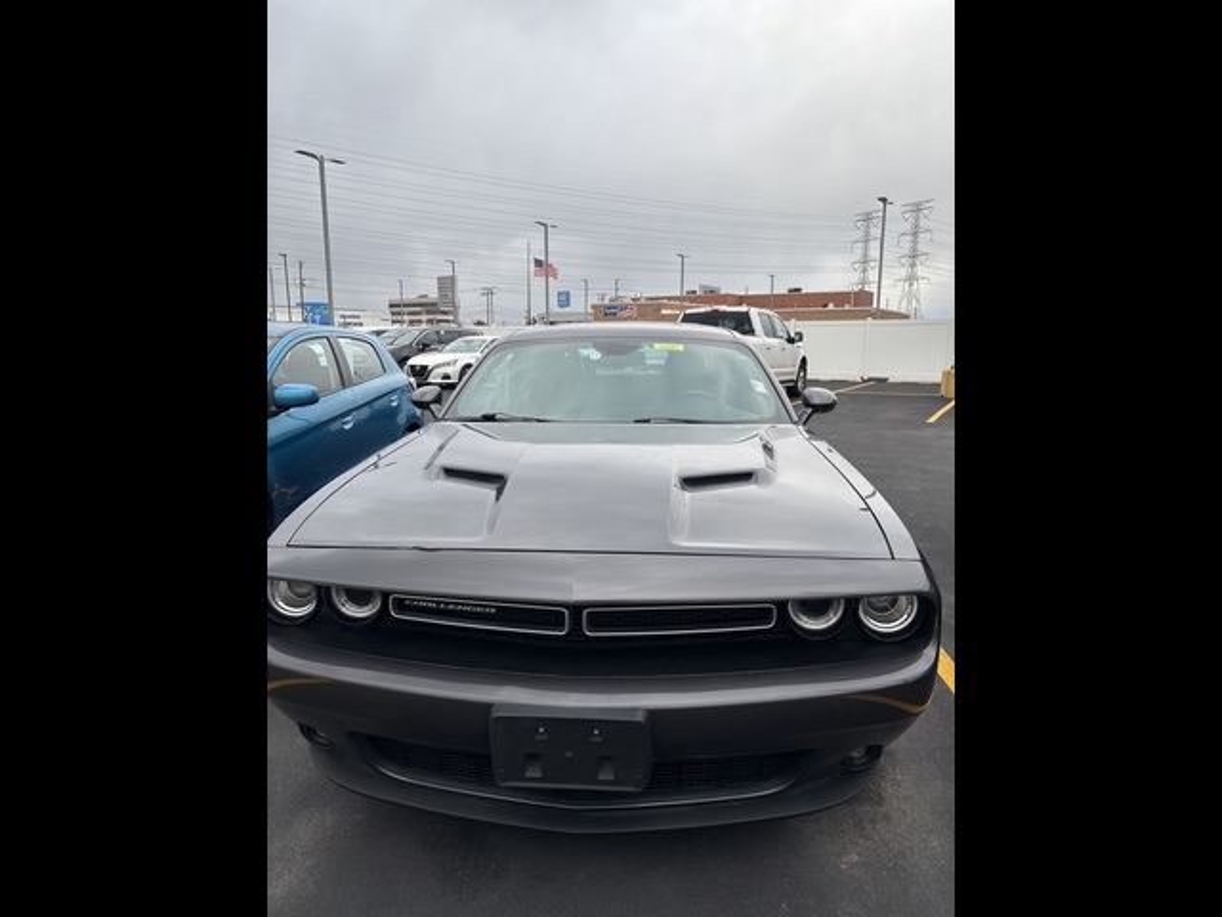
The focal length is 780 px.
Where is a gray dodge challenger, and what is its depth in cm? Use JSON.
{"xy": [604, 593], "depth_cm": 210.5}
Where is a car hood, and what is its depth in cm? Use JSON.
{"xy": [598, 495], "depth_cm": 249.3}
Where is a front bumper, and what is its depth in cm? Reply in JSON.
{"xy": [669, 705], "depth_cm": 205.9}
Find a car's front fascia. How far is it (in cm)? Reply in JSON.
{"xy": [680, 692], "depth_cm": 209.1}
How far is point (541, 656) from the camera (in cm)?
220.7
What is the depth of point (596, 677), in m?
2.125
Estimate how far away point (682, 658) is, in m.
2.204
